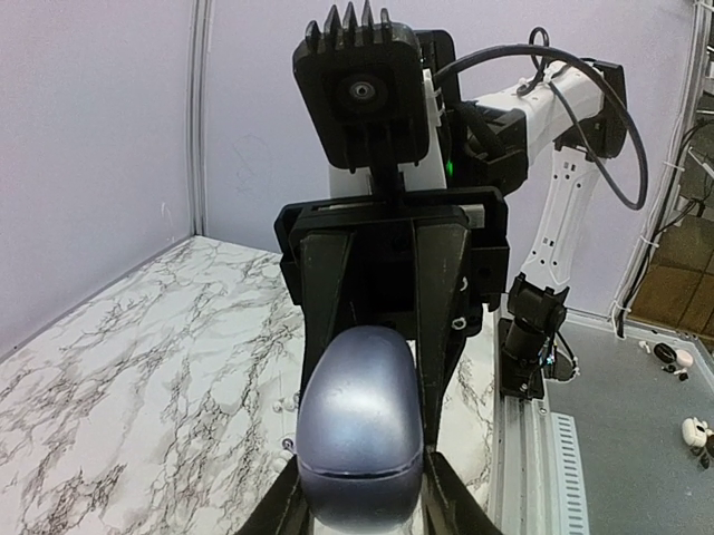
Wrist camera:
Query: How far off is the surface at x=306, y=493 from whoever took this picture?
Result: 7.1 cm
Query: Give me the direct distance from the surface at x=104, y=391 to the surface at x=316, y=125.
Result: 48.5 cm
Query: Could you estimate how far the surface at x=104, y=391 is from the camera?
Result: 40.3 cm
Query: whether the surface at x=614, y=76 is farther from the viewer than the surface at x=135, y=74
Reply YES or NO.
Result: NO
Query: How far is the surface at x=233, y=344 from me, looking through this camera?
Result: 53.2 cm
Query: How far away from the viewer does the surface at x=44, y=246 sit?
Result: 48.5 cm
